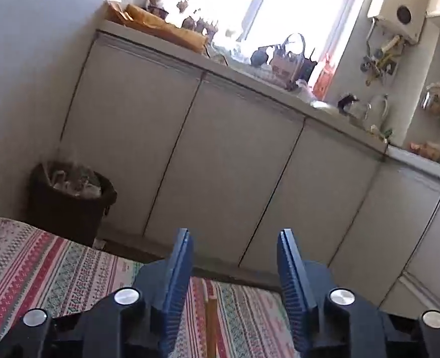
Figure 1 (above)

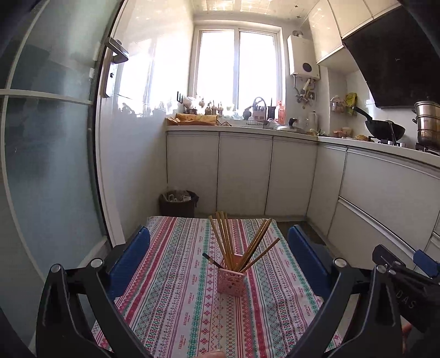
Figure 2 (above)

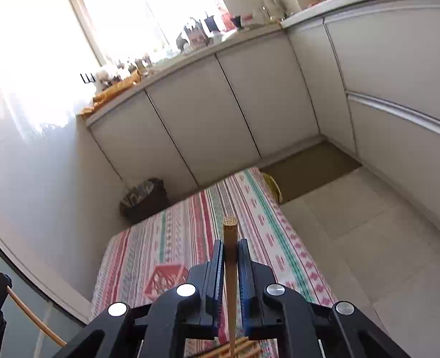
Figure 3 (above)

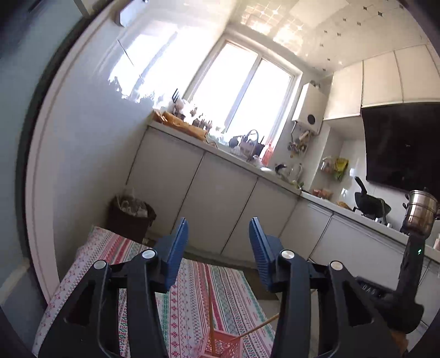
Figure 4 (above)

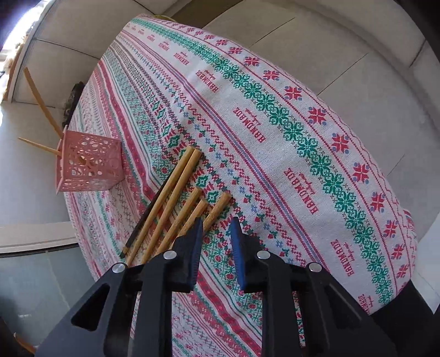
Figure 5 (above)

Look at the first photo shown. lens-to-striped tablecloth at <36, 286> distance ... 38.8 cm
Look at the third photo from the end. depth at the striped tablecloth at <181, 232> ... 60.2 cm
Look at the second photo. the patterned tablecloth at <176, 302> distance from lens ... 33.8 cm
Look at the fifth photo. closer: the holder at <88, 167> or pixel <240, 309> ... pixel <240, 309>
